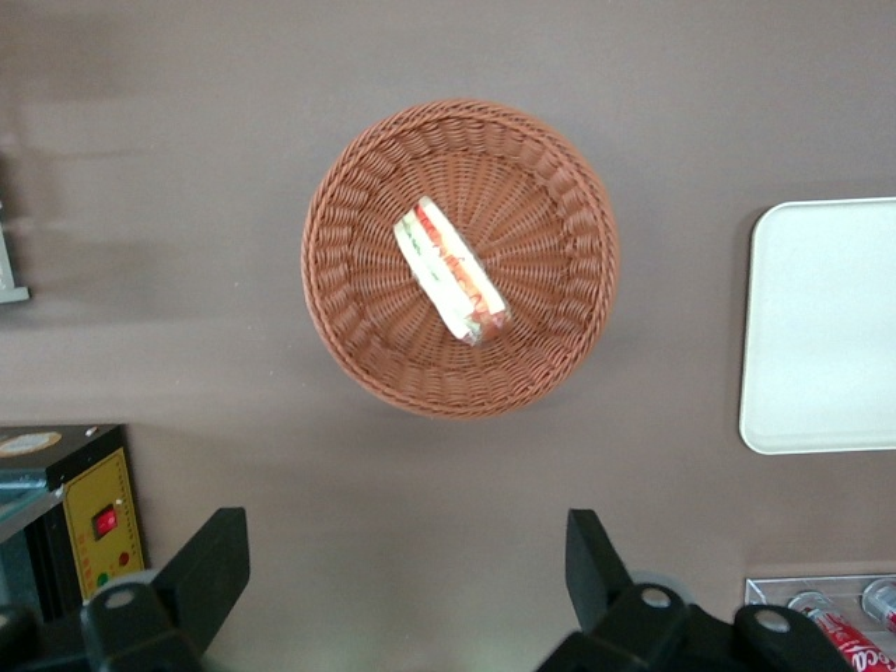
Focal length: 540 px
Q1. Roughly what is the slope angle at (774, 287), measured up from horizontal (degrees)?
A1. About 1°

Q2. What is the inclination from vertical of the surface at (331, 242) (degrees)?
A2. About 29°

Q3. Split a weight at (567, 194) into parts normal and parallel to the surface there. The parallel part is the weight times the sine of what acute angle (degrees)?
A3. About 63°

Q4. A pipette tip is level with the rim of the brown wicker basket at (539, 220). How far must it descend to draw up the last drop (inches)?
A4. About 1.8 inches

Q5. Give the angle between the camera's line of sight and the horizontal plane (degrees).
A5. About 79°

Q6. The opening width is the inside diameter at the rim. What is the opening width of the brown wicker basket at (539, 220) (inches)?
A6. About 10.8 inches

